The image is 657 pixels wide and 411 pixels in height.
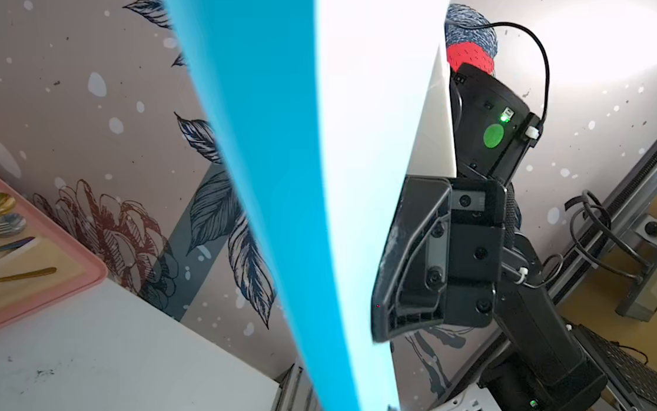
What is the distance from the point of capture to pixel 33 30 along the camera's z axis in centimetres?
67.3

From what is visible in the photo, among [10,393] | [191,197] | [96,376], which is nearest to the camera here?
[10,393]

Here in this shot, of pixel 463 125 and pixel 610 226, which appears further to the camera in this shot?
pixel 610 226

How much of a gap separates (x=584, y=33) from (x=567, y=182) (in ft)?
0.714

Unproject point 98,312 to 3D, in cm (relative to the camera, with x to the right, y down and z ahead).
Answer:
(-33.3, 14.9, 63.5)

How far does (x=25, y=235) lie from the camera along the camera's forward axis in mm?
665

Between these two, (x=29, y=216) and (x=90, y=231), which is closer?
(x=29, y=216)

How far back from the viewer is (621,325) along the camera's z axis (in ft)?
2.252

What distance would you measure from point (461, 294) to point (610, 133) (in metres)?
0.585

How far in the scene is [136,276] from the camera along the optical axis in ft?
2.505

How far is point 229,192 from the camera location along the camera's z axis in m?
0.700

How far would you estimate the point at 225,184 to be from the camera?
69.6 centimetres

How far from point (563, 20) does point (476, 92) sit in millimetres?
452

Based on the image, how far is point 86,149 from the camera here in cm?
71.2

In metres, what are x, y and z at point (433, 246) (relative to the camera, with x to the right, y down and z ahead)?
(0.047, 0.017, 0.168)

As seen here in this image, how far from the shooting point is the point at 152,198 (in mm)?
720

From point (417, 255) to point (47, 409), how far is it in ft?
1.702

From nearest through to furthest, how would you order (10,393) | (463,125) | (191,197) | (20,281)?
(463,125) < (10,393) < (20,281) < (191,197)

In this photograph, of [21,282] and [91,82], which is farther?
[91,82]

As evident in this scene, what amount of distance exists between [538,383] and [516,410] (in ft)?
0.120

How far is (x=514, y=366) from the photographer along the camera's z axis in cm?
36.9

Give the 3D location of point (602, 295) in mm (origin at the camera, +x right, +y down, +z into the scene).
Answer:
(512, 157, 674)

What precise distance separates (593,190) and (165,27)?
72.5 cm
